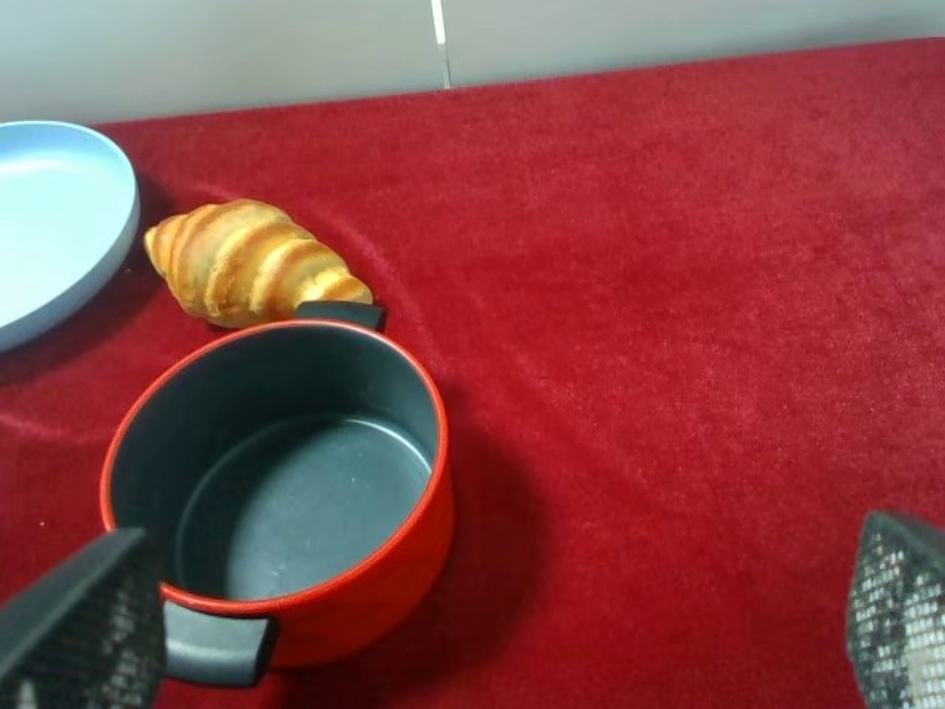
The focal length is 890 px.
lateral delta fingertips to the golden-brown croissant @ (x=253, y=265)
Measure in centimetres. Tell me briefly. Approximately 10.5 cm to the left.
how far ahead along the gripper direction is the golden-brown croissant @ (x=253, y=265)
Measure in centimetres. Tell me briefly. 30.5 cm.
